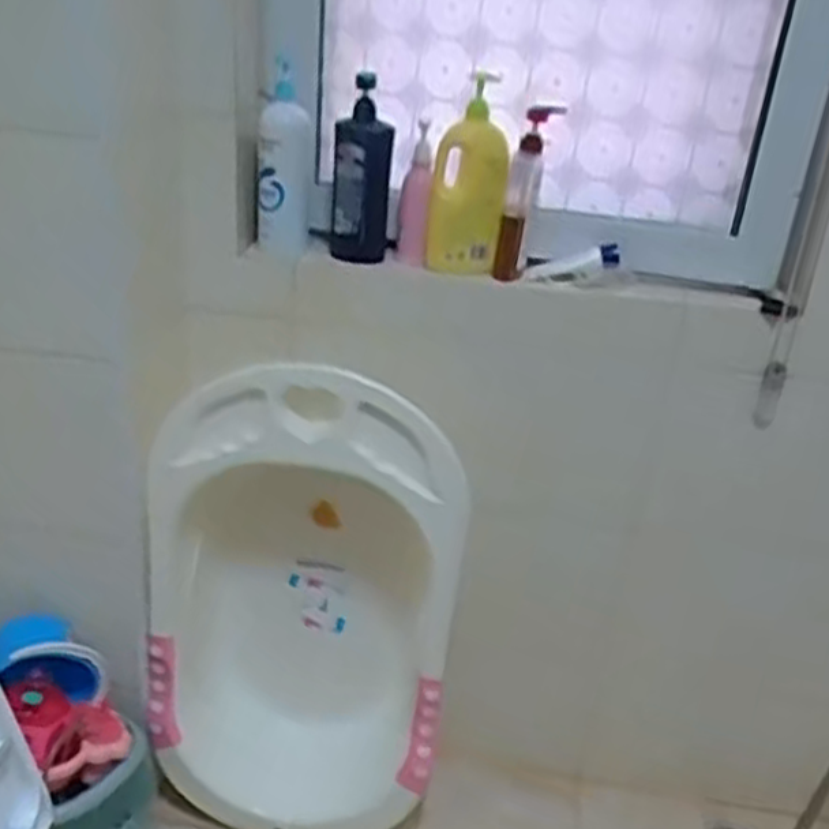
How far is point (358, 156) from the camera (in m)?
1.508
